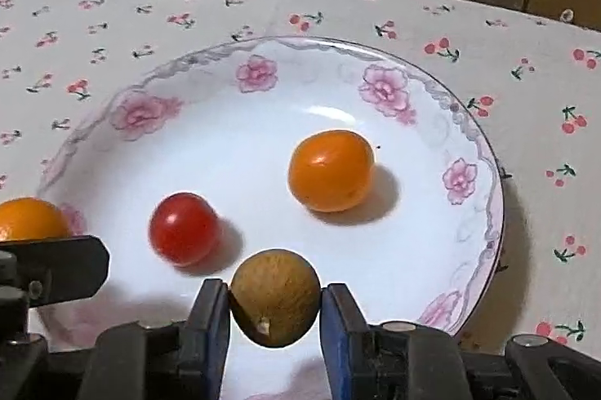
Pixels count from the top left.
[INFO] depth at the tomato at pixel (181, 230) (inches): 9
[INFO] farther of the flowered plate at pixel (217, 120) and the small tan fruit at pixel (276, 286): flowered plate
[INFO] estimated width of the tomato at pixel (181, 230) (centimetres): 3
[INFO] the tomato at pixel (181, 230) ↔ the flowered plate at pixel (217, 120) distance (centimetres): 8
